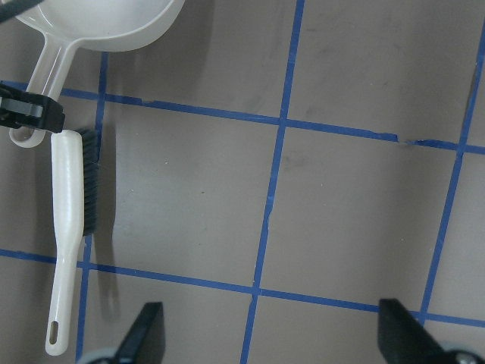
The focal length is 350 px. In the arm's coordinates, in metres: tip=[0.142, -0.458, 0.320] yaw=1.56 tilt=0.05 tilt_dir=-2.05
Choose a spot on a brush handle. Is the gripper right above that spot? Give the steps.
Brush handle: at (68, 174)
Where the gripper would land: (264, 207)
Gap right in the picture ≈ -0.238 m
Gap up in the picture ≈ 0.051 m
Picture right, in the arm's axes = (cos(yaw), sin(yaw)) = (cos(1.56), sin(1.56)) = (0.011, 1.000)
Picture up, in the arm's axes = (-sin(yaw), cos(yaw)) = (-1.000, 0.011)
Move = gap right × picture right + gap up × picture up = -0.238 × (0.011, 1.000) + 0.051 × (-1.000, 0.011) = (-0.054, -0.237) m
Target = tip + move = (0.142, -0.458) + (-0.054, -0.237) = (0.088, -0.695) m
Length of the move = √((-0.054)² + (-0.237)²) = 0.243 m
Lined up (within 0.02 m)? 0.243 ≥ 0.02, so no
